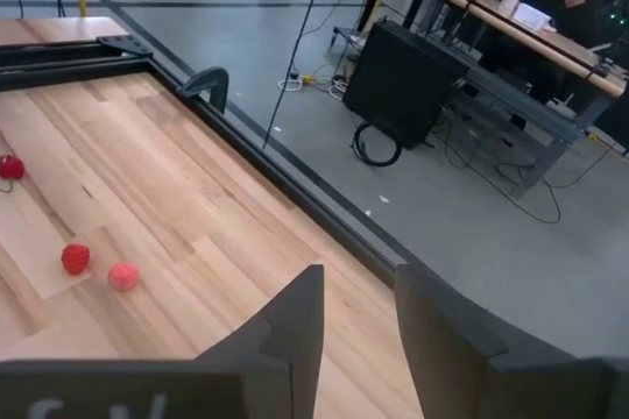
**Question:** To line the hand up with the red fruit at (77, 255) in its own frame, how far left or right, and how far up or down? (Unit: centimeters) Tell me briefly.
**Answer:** Go 24.3 centimeters left and 10.4 centimeters down.

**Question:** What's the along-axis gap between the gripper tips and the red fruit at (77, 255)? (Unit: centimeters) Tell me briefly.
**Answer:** Still 21.2 centimeters.

